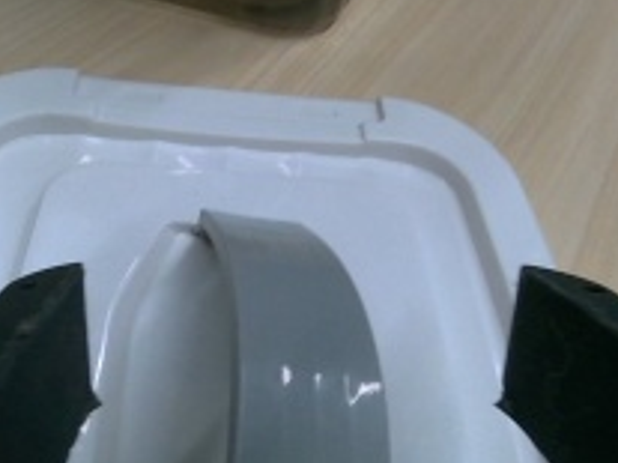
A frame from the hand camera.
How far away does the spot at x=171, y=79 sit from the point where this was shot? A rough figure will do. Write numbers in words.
twenty-one centimetres
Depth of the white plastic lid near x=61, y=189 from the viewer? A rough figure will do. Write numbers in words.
seventeen centimetres
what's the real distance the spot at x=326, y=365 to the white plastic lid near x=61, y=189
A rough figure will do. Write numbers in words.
eleven centimetres
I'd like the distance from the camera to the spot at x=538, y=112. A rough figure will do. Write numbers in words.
twenty-four centimetres
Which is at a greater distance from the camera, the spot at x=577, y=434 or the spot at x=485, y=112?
the spot at x=485, y=112
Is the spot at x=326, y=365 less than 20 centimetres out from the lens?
yep
